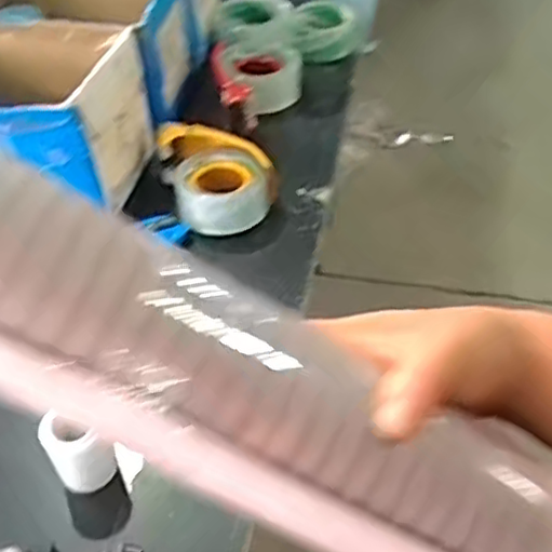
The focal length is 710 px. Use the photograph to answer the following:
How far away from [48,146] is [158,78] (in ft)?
0.775

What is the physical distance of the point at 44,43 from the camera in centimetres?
87.6

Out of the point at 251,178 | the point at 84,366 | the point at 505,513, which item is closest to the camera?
the point at 84,366

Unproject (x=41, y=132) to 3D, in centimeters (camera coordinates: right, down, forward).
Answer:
(-23.9, -14.6, 72.5)

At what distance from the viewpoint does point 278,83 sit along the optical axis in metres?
0.996

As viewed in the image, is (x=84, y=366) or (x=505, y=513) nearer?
(x=84, y=366)

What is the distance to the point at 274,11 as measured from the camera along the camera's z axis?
1141 mm

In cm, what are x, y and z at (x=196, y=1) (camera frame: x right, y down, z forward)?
(-11.5, -39.0, 102.8)

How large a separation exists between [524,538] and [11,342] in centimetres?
24.3

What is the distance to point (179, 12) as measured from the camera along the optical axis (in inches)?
38.19

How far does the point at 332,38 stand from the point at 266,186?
1.205 ft

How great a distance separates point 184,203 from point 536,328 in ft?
1.648

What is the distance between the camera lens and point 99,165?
77.0 centimetres

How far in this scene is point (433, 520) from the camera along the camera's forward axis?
31.2cm

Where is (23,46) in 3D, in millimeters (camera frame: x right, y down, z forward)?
(-310, -280, 875)

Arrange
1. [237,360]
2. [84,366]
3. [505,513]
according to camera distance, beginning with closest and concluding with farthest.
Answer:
[84,366] → [237,360] → [505,513]

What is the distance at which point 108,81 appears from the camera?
76.2cm

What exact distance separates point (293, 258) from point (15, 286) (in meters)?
0.568

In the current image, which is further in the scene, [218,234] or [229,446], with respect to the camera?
[218,234]

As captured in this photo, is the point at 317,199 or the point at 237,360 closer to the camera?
the point at 237,360

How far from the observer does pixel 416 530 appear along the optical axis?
0.304 meters

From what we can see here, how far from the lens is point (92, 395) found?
27.5 centimetres

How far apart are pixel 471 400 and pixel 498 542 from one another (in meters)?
0.066
